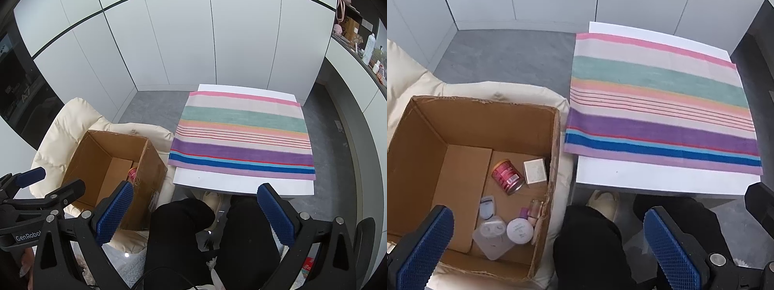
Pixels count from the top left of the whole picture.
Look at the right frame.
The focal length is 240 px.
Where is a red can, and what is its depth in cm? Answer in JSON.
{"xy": [507, 176], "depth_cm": 50.8}
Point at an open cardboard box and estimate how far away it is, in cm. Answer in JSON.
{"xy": [421, 159], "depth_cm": 47.9}
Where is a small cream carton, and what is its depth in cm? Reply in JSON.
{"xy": [536, 171], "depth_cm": 51.3}
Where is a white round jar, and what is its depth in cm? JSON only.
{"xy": [520, 231], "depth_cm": 47.1}
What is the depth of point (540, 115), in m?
0.419
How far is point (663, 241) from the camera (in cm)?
8.8
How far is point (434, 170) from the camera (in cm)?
53.8
